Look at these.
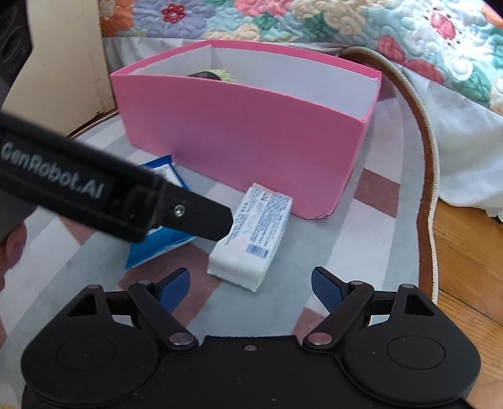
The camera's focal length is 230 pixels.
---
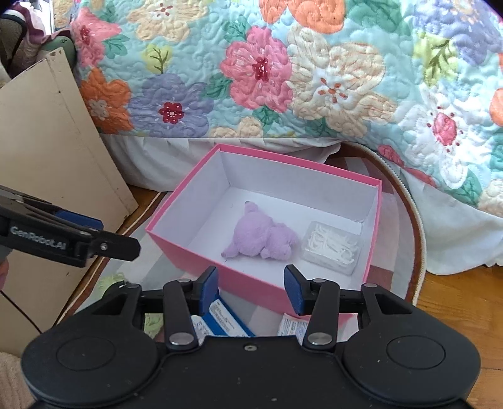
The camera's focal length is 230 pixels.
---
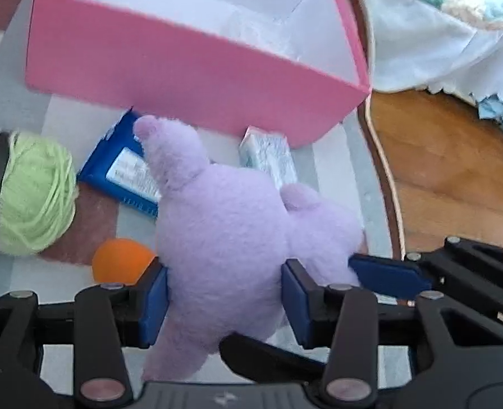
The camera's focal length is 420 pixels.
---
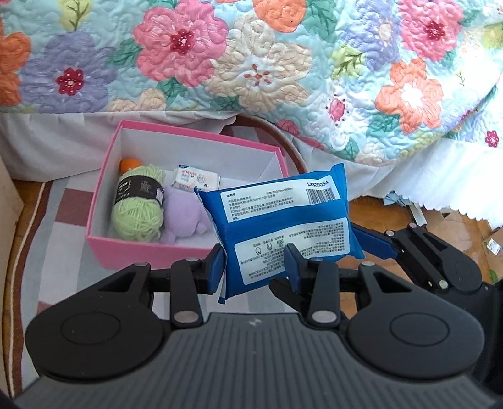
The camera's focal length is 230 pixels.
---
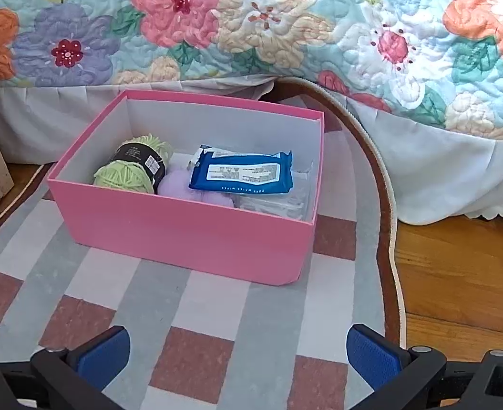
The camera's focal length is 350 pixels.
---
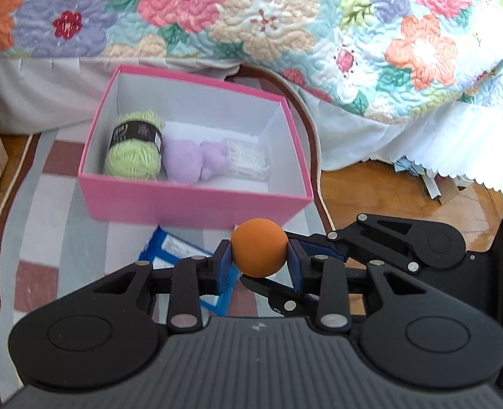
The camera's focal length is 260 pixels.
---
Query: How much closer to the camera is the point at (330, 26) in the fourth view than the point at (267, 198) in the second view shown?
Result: 18.5 cm
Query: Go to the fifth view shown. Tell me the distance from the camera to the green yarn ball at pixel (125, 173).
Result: 39.8 cm
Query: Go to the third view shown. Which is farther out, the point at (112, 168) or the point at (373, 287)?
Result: The point at (112, 168)
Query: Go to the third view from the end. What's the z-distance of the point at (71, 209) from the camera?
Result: 30.6 cm
